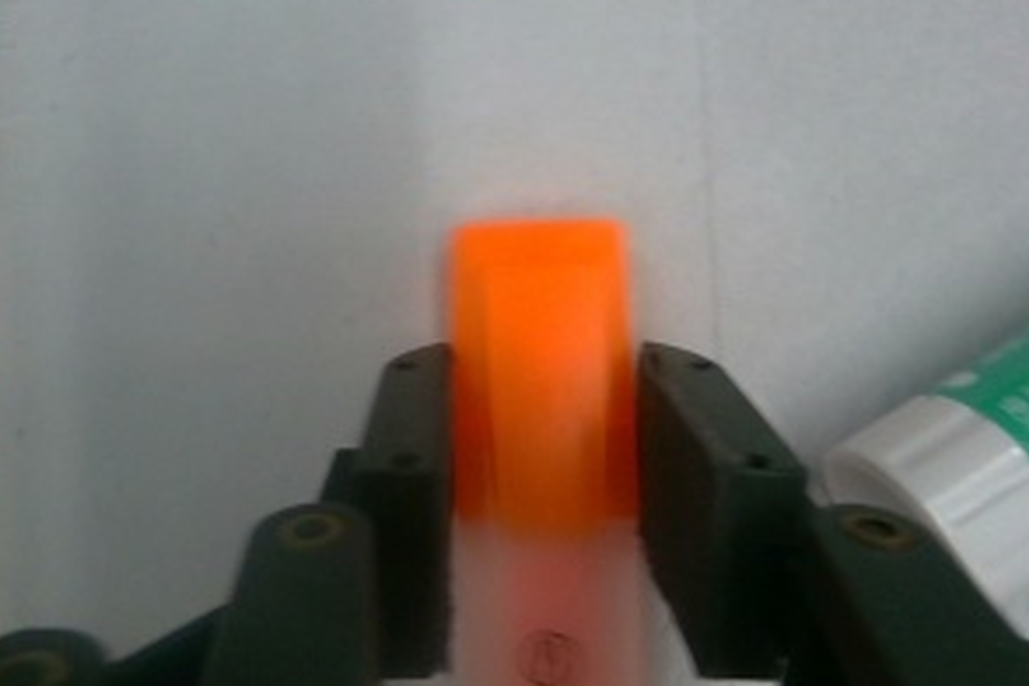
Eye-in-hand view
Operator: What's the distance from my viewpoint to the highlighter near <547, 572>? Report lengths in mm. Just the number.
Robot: 91
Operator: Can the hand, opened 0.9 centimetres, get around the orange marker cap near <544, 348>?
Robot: no
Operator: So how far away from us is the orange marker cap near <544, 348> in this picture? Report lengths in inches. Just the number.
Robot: 3.4
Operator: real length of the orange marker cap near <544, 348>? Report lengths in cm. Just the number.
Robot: 3.6
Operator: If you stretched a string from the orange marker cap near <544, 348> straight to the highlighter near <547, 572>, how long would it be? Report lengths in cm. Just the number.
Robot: 2.7
